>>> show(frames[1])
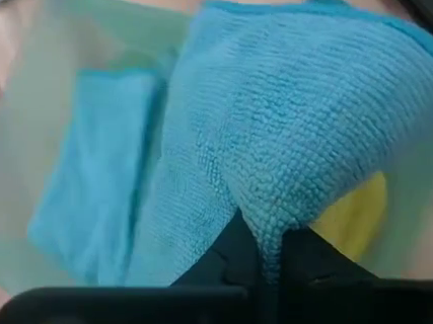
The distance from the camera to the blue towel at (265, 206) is 0.087 m.
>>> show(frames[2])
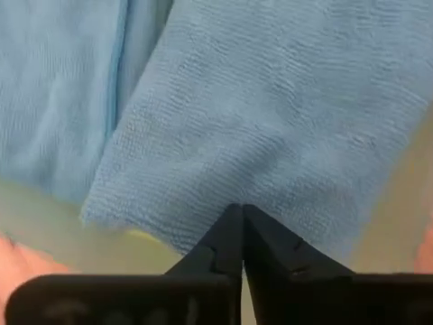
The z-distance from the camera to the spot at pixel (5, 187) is 0.178 m.
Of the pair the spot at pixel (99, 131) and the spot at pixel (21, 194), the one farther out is the spot at pixel (21, 194).
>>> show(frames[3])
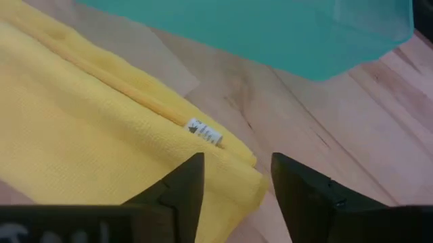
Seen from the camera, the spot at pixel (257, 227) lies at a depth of 0.149 m.
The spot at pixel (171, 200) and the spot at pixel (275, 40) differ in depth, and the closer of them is the spot at pixel (171, 200).
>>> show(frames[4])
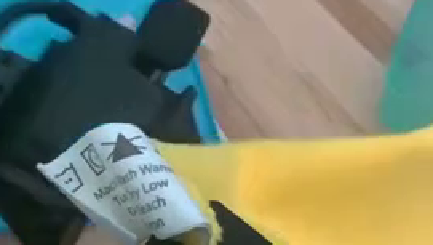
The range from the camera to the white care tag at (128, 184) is 0.091 m.
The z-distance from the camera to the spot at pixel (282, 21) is 0.403 m.
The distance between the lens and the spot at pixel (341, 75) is 0.378 m.
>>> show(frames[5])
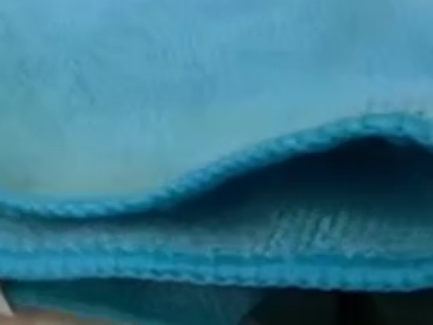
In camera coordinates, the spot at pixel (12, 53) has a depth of 0.135 m.
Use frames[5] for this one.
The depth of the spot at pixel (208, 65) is 0.133 m.
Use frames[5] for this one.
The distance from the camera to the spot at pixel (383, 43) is 0.131 m.
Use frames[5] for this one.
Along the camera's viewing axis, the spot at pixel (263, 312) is 0.075 m out.
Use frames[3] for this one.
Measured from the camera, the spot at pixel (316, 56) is 0.197 m away.
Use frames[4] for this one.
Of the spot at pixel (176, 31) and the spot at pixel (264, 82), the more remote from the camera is the spot at pixel (264, 82).
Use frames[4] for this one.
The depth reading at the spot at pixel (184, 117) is 0.212 m.
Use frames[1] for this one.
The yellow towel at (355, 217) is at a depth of 0.172 m.
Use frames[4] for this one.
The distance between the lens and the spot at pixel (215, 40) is 0.394 m.
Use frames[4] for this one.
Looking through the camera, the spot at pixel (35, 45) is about 0.364 m away.
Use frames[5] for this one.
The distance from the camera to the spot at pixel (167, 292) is 0.109 m.
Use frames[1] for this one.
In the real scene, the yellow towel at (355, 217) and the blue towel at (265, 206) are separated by 0.106 m, point to point.
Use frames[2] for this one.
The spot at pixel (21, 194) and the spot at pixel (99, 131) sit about 0.090 m from each other.
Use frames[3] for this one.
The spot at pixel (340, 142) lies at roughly 0.179 m from the camera.
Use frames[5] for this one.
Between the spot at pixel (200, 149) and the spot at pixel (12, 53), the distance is 0.045 m.
